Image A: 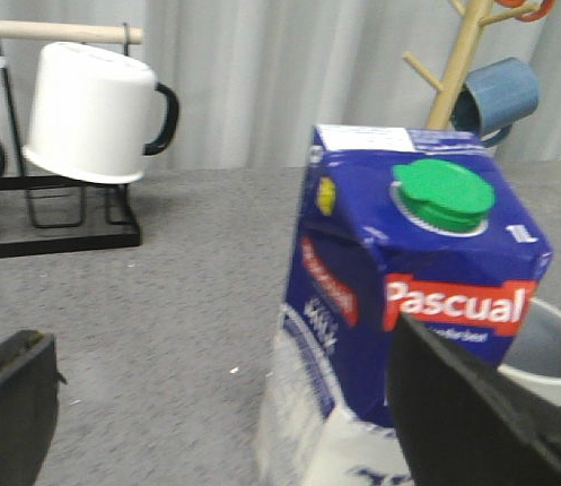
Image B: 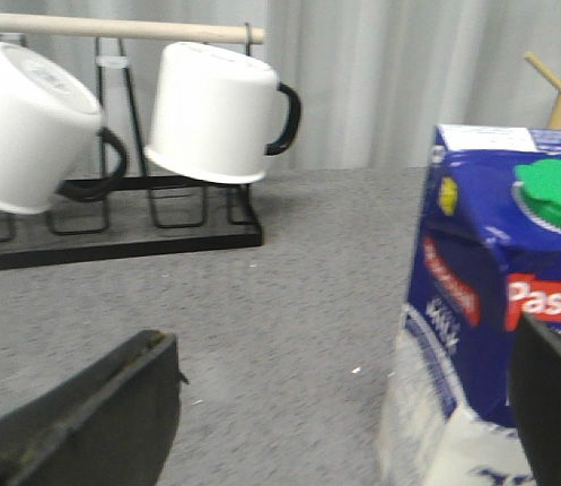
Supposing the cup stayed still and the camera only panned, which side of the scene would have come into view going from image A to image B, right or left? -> left
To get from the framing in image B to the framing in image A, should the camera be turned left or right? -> right
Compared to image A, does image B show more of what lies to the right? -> no
